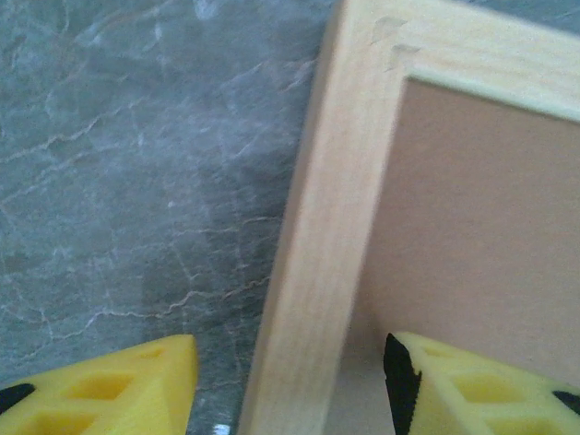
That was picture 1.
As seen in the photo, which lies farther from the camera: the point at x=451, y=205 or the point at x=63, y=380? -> The point at x=451, y=205
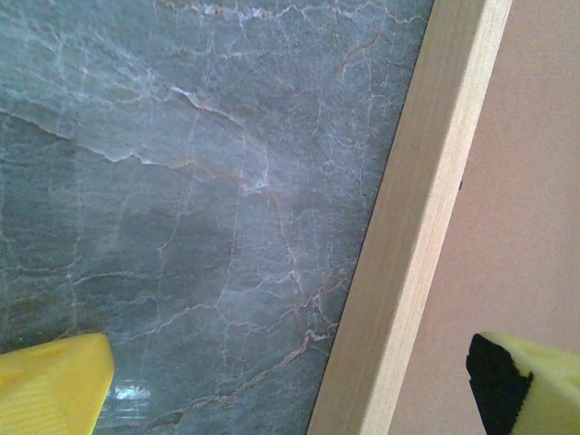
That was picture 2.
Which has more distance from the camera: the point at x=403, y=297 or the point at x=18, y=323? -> The point at x=403, y=297
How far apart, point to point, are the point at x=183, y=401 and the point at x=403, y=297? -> Approx. 85 mm
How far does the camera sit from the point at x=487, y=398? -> Approx. 86 mm
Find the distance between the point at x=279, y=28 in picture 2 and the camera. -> Approx. 116 mm
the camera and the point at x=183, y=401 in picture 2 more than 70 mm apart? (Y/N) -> Y
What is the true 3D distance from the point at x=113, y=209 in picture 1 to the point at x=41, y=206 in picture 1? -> Approx. 20 mm
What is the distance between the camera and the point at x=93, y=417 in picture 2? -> Approx. 86 mm
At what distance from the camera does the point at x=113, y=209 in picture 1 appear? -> Approx. 104 mm
